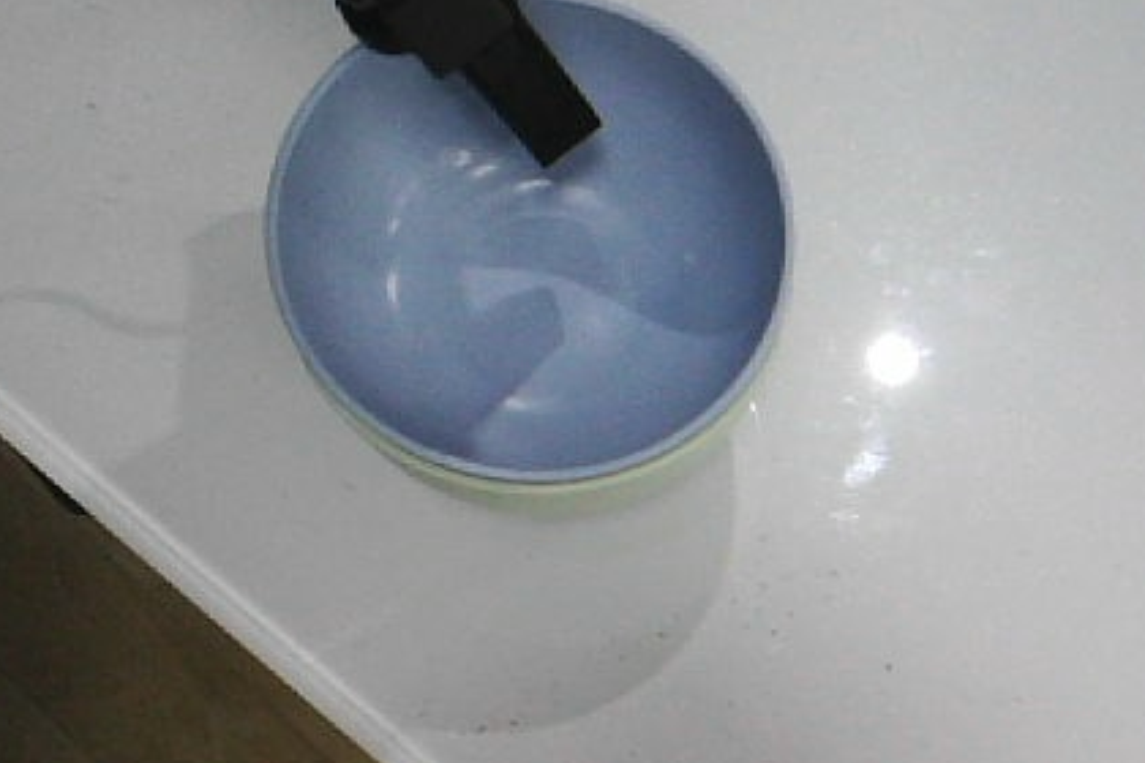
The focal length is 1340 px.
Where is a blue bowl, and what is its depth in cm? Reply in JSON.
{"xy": [560, 257], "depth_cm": 40.2}
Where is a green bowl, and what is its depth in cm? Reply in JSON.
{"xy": [532, 483], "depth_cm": 33.7}
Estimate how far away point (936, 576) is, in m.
0.396
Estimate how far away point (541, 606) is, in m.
0.385
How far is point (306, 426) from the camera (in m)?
0.404
